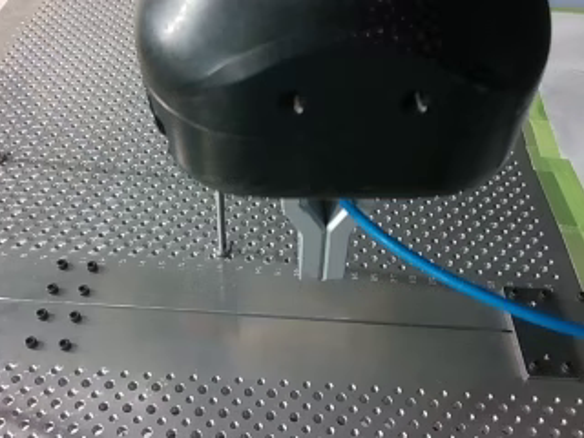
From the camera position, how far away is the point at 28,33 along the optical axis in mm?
857

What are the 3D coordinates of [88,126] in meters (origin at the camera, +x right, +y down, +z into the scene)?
(-0.261, -0.118, 0.712)

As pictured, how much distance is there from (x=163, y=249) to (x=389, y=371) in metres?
0.26

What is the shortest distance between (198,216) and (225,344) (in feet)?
0.55

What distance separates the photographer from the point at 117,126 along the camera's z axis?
71.5 centimetres

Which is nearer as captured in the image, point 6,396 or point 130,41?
point 6,396

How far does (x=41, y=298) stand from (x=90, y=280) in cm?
4.7

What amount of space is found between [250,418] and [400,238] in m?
0.26

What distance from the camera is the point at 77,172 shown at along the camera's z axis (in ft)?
2.14

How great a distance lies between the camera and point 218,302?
0.54m

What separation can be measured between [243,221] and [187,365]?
18.4 centimetres

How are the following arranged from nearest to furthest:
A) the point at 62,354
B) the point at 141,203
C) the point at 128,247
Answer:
1. the point at 62,354
2. the point at 128,247
3. the point at 141,203

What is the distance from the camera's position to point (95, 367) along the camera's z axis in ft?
1.58

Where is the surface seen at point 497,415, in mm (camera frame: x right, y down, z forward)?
(175, 168, 478)

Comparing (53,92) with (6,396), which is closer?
(6,396)

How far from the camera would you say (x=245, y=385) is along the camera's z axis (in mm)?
479

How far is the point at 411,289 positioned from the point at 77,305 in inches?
12.96

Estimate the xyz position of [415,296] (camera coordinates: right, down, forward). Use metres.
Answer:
(0.124, 0.078, 0.561)

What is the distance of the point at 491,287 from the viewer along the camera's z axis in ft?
1.88

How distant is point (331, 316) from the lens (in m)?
0.54

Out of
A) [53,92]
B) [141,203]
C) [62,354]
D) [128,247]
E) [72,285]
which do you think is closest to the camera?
[62,354]

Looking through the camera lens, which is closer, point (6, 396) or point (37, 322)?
point (6, 396)

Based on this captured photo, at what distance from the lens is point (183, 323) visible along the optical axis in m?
0.52
